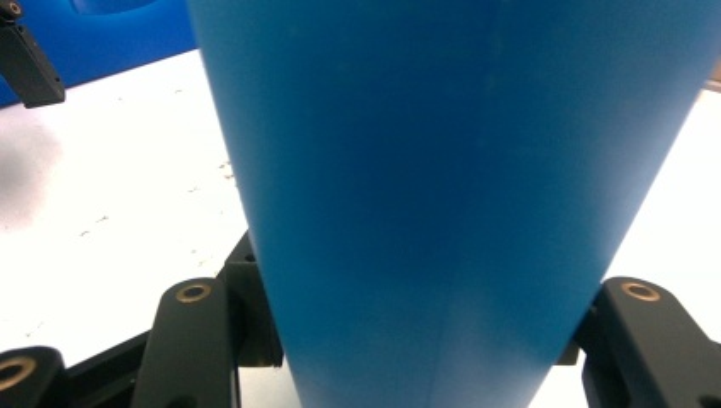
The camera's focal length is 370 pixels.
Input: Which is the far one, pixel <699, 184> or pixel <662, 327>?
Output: Pixel <699, 184>.
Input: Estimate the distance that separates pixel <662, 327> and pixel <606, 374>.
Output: 0.013 m.
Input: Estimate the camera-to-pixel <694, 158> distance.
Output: 0.211 m.
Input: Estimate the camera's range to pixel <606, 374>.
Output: 0.068 m.
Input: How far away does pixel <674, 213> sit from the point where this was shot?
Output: 0.182 m.
